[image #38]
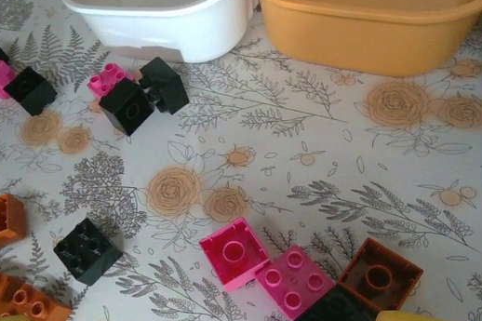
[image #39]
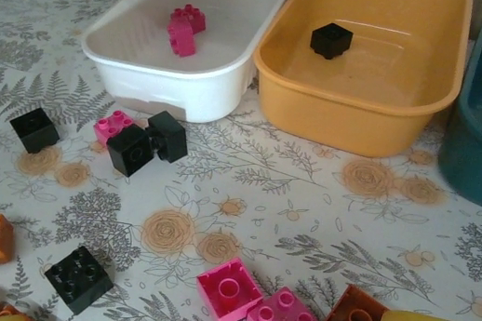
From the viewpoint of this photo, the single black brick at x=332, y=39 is 39 centimetres away.
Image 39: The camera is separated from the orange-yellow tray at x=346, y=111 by 28 centimetres.
